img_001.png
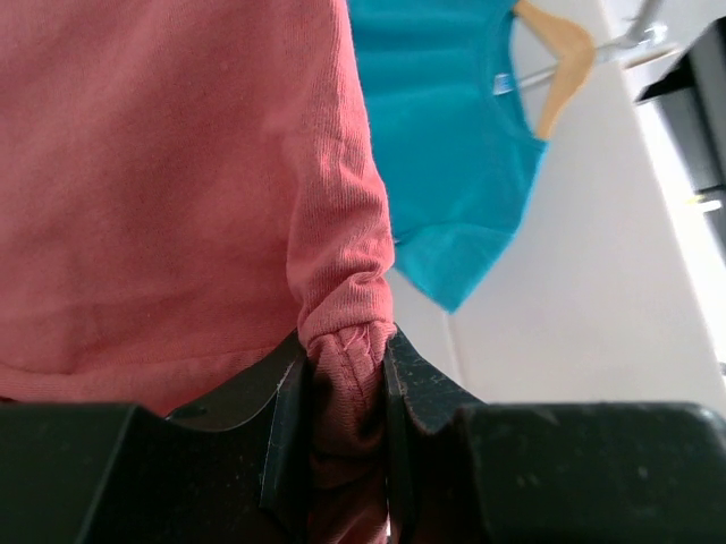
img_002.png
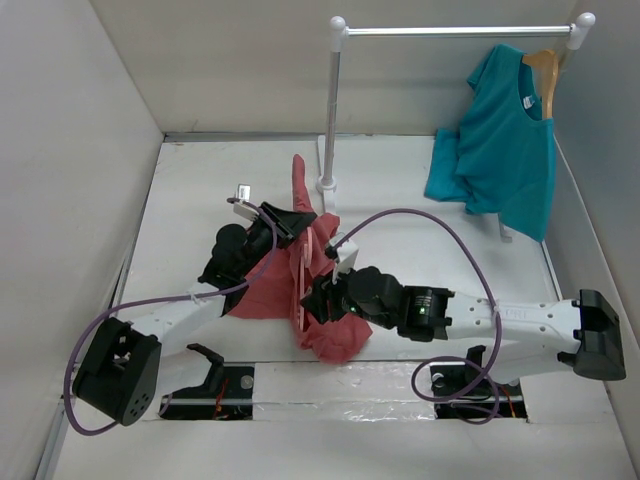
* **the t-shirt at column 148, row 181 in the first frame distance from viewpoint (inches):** 6.7
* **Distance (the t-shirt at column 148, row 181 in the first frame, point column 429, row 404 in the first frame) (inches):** 5.7
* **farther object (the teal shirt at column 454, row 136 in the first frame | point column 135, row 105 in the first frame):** teal shirt at column 454, row 136 in the first frame
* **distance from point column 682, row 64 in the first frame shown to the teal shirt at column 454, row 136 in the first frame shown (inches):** 150.0
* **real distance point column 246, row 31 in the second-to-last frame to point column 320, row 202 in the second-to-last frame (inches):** 3.3
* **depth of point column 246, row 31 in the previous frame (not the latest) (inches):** 6.3
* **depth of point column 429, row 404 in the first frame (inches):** 3.0
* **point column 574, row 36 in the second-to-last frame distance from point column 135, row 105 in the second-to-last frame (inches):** 22.8
